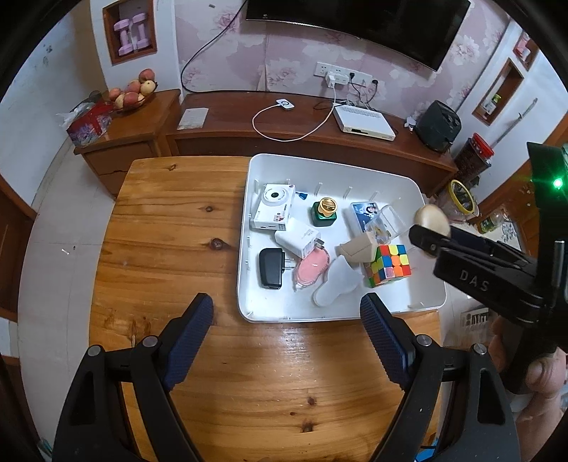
In camera coordinates, point (263,421) has a depth of 229 mm.
Between point (339,212) and point (441,155), the one that lies farther from the camera is point (441,155).
Point (194,387) sits 236 mm from the camera.
